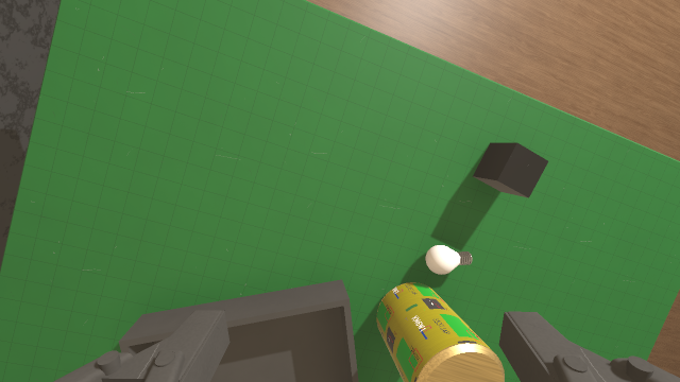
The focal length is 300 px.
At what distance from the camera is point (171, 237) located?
11.06 inches

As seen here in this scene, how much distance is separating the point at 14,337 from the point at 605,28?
6.046 feet

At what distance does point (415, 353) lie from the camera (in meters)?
0.235

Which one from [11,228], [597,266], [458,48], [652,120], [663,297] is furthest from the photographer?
[652,120]

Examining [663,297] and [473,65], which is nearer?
[663,297]

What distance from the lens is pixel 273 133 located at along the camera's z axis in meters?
0.281

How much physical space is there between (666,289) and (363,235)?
410mm

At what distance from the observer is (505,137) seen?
319mm

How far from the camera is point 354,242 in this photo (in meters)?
0.310

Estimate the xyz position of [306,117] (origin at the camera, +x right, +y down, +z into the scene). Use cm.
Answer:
(-3.2, -7.0, 28.4)

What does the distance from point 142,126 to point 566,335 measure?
522mm

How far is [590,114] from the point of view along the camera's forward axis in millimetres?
1268

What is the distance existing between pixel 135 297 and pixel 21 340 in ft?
0.338

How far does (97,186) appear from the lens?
0.265 m

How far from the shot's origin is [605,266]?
366 mm

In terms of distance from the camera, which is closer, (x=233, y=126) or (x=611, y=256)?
(x=233, y=126)

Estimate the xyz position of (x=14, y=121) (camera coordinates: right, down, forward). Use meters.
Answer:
(-0.411, -0.088, 0.380)
